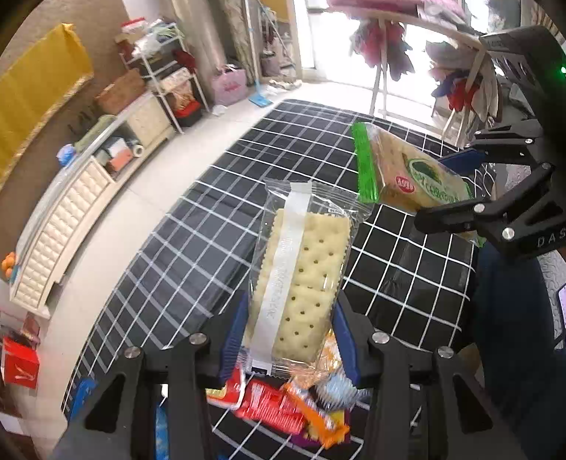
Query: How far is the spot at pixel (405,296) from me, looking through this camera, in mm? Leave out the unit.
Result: 283
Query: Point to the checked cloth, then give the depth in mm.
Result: (195,246), 390 millimetres
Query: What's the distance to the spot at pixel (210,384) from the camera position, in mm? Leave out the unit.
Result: 61
